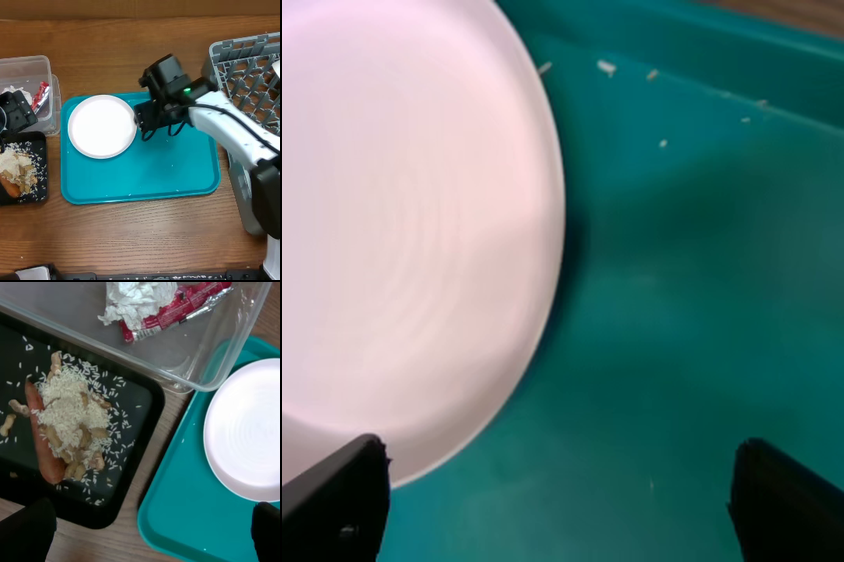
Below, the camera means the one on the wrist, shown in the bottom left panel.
[request] Could you work out how far sideways the hand has to go to line up with the carrot at (45, 457)?
[reply] left: 125 mm
[request] tool tip to the red wrapper at (169, 313), in tool frame
[reply] right: 18 mm, then up: 58 mm, then forward: 243 mm
[request] Forward gap along the gripper's axis between gripper tips and the large white plate at (271, 430)?
[reply] about 232 mm
[request] In this picture, how far from the camera is the carrot at (45, 457)?
[reply] about 290 mm
[request] The gripper must shift which way to line up with the large white plate at (271, 430), left or right?
[reply] right
